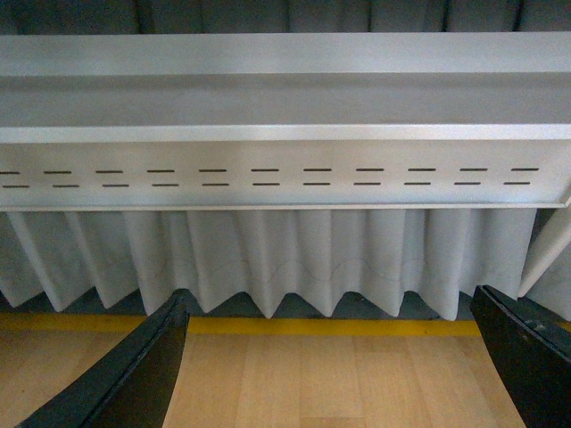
Which is the more distant of the spot at pixel x=141, y=397 and the spot at pixel x=257, y=208?
=> Seen from the camera, of the spot at pixel x=141, y=397 and the spot at pixel x=257, y=208 the further one is the spot at pixel x=257, y=208.
Depth to the spot at pixel x=333, y=156, please.
=> By my estimate, the spot at pixel x=333, y=156 is 657 mm from the camera.
Work out whether the spot at pixel x=534, y=168 or the spot at pixel x=108, y=234 is the more distant one.
=> Seen from the camera, of the spot at pixel x=534, y=168 and the spot at pixel x=108, y=234 the further one is the spot at pixel x=108, y=234.
